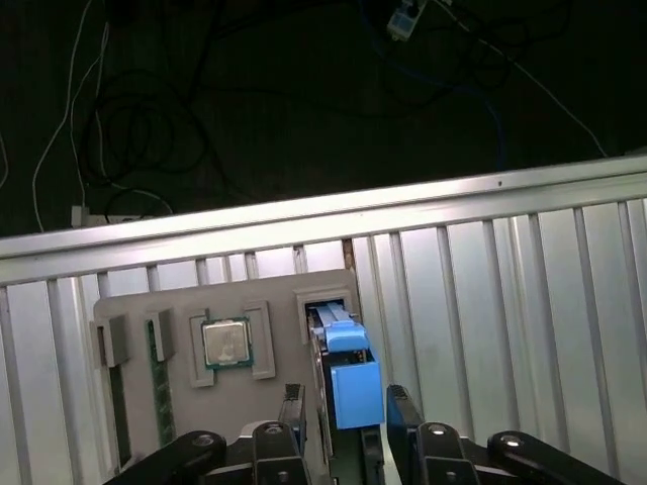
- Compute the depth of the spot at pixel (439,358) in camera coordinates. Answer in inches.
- ~13.0 in
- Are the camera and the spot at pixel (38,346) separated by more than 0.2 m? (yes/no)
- yes
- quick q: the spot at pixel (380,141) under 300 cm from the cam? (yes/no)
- yes
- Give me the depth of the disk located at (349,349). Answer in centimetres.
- ~17.2 cm
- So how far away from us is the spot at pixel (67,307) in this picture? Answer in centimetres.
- ~31.7 cm
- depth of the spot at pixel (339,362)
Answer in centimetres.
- ~17.3 cm
